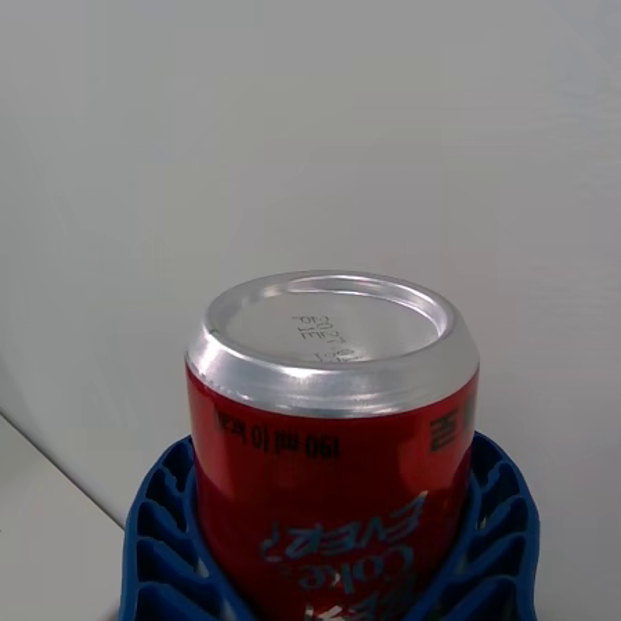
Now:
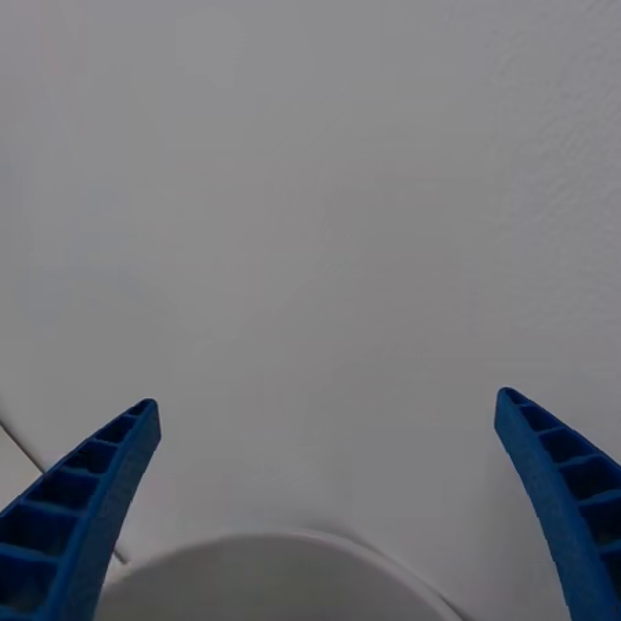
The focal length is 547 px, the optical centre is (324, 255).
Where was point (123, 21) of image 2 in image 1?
[124, 75]
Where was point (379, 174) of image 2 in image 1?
[357, 195]
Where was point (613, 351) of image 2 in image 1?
[564, 331]
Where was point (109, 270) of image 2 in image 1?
[129, 297]
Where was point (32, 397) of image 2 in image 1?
[66, 422]
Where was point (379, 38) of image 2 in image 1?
[345, 79]
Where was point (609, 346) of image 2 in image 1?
[560, 327]
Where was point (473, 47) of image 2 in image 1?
[422, 84]
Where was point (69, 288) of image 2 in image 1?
[94, 317]
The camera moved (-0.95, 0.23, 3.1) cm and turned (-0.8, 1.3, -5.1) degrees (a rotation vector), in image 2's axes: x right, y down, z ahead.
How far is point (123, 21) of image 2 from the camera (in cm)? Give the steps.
Match in image 1: (124, 75)
Lens distortion: small
Corrected for the turn = (124, 75) rotated by (0.8, -1.3, 5.1) degrees = (126, 47)
Shift in y = 47 - 21 = 26 px
Pixels from centre = 47 - 255 = -208 px
Depth = (focal length · move down - pixels from centre · move ahead) / shift = (547 · 0.23 - (-208) · 3.1) / 26 = (125.81 - (-644.8)) / 26 = 770.61 / 26 = 29.6 cm
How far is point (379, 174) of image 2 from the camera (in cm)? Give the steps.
Match in image 1: (357, 195)
Lens distortion: small
Corrected for the turn = (357, 195) rotated by (0.8, -1.3, 5.1) degrees = (350, 190)
Shift in x = 350 - 379 = -29 px
Pixels from centre = 350 - 324 = 26 px
Depth = (focal length · move right - pixels from centre · move ahead) / shift = (547 · (-0.95) - 26 · 3.1) / (-29) = (-519.65 - 80.6) / (-29) = -600.25 / (-29) = 20.7 cm
